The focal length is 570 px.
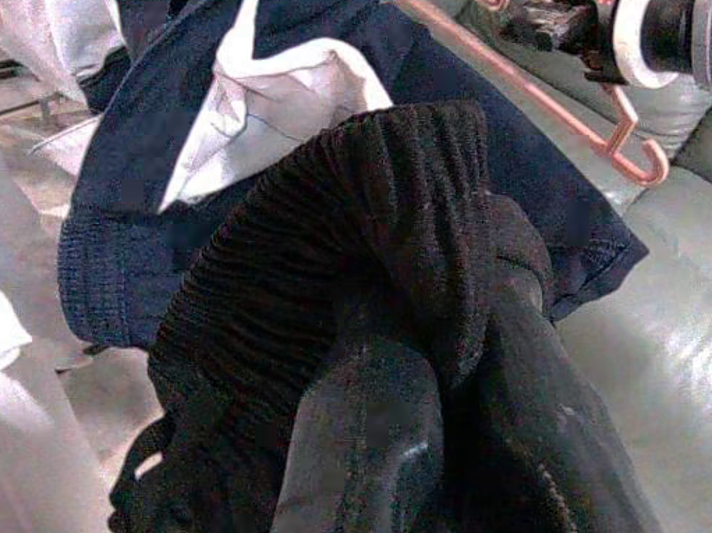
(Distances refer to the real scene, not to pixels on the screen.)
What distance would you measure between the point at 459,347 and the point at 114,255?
0.774 feet

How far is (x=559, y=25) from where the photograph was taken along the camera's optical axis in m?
0.300

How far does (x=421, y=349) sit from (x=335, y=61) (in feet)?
0.621

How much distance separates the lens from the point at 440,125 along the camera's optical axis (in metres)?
0.070

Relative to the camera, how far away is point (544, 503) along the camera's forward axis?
0.052 m

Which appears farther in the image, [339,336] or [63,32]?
[63,32]

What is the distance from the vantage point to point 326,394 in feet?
0.201

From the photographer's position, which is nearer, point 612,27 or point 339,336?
point 339,336

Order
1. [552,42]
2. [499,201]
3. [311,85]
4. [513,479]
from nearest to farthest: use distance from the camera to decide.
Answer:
[513,479]
[499,201]
[311,85]
[552,42]

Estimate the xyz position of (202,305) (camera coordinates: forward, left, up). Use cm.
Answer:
(11.5, 3.1, -0.8)

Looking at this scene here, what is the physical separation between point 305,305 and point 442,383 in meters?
0.042

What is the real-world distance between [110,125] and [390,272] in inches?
9.02

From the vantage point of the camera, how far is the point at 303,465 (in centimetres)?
5.6

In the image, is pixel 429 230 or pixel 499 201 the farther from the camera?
pixel 499 201

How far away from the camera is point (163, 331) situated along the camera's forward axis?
0.125 metres

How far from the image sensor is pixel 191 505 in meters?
0.109

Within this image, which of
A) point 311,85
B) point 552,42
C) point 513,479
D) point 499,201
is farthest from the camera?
point 552,42

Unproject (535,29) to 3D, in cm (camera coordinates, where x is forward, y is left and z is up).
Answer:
(31.0, -10.2, 13.5)

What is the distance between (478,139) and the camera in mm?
72

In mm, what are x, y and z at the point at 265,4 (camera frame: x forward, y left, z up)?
(246, 40, 116)

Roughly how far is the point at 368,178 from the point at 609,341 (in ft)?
2.051

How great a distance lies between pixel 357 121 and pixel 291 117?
143mm

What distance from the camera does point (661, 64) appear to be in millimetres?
284
